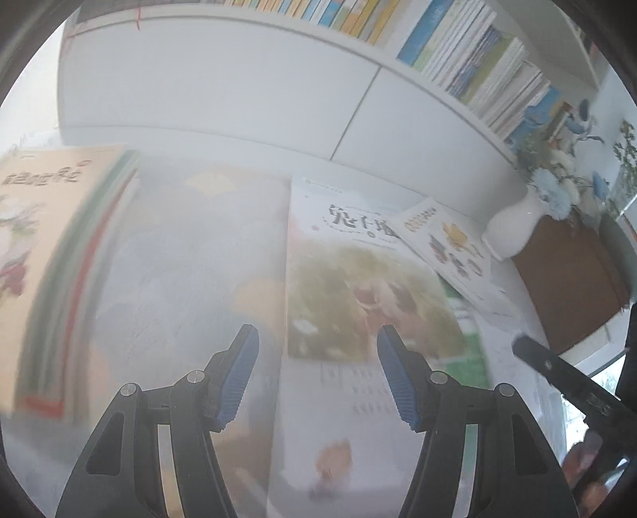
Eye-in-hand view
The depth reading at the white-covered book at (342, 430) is 0.12 meters.
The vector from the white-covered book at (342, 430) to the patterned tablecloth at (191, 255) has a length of 0.15 meters.
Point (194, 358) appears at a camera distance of 0.12 meters.
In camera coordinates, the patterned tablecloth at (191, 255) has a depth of 0.16 meters.
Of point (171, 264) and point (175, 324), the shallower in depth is point (175, 324).
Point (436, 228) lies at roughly 0.33 meters from the camera.
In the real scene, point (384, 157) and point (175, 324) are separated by 0.36 meters, point to point.
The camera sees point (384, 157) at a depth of 0.35 meters.
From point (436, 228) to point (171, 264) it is 0.33 meters.
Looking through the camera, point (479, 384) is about 0.18 meters away.
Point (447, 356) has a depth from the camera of 0.18 meters.
